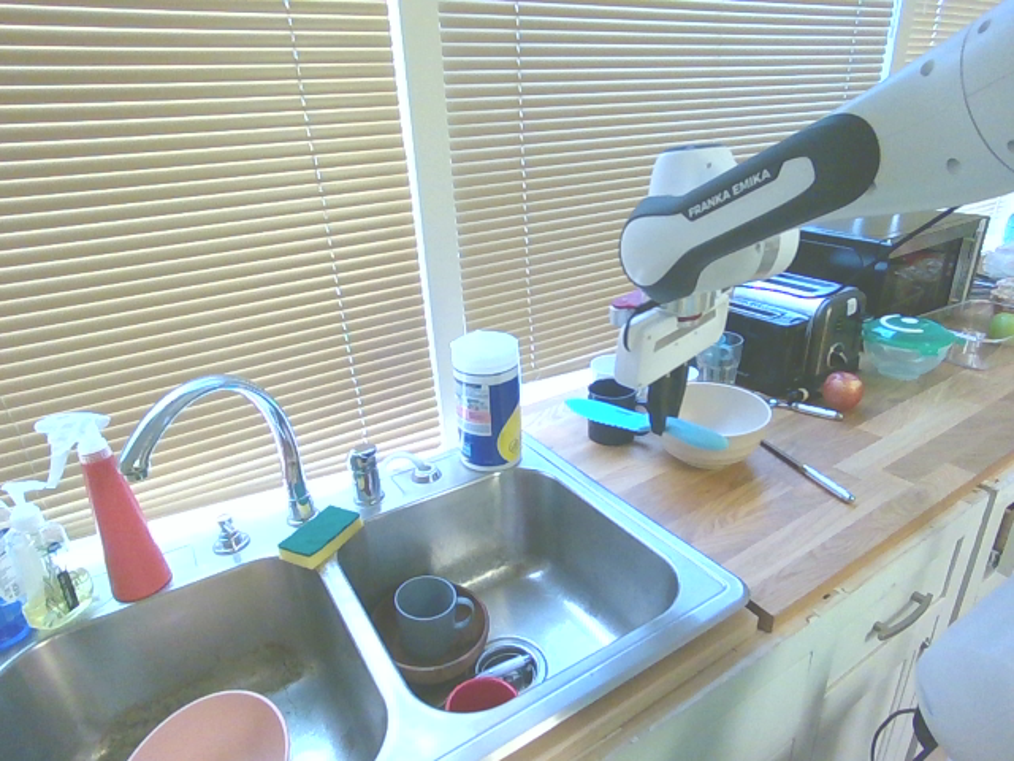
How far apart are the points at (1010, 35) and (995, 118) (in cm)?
4.2
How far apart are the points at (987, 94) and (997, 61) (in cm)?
1.7
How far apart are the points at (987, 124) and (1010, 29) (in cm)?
4.9
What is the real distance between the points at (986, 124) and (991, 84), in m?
0.021
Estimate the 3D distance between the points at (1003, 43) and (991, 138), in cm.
5.0
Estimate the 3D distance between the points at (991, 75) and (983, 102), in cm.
1.4
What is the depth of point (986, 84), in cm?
35.7
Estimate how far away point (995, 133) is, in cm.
36.4
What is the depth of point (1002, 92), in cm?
35.2
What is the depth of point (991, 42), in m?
0.355
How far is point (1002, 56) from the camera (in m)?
0.349
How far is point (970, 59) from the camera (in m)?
0.364
